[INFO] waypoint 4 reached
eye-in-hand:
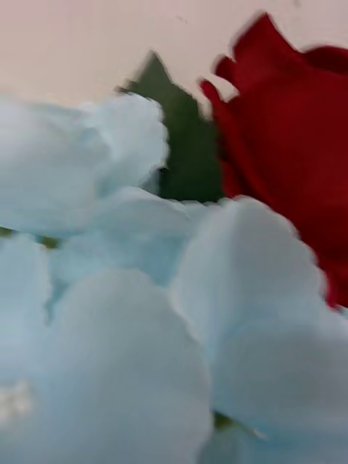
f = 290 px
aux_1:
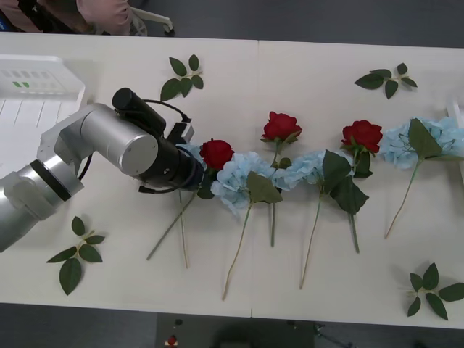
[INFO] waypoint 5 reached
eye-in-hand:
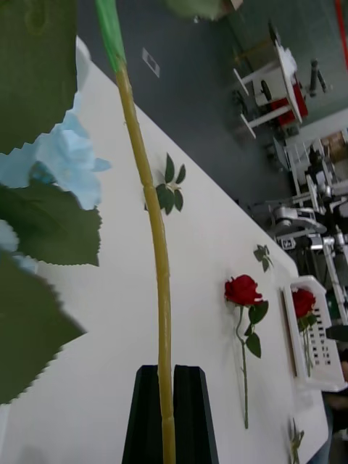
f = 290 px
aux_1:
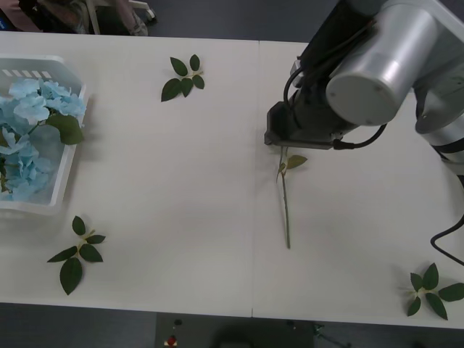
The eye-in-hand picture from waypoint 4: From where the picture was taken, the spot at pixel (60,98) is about 101 mm away.
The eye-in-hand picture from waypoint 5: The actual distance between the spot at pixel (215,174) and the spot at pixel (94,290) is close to 2776 mm.
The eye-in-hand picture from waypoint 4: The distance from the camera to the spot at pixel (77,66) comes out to 100 mm.
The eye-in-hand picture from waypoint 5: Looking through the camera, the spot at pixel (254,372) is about 686 mm away.
